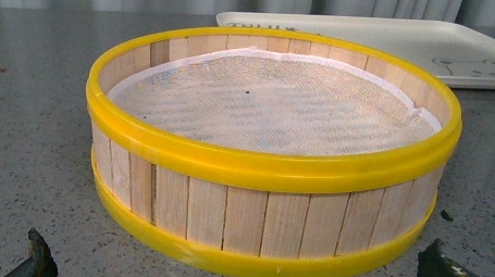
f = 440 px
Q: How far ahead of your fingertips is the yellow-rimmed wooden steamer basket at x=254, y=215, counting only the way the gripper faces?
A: ~0.08 m
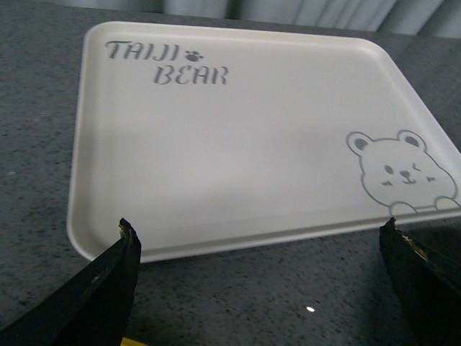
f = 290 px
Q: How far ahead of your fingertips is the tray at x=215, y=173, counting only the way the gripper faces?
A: ~0.14 m
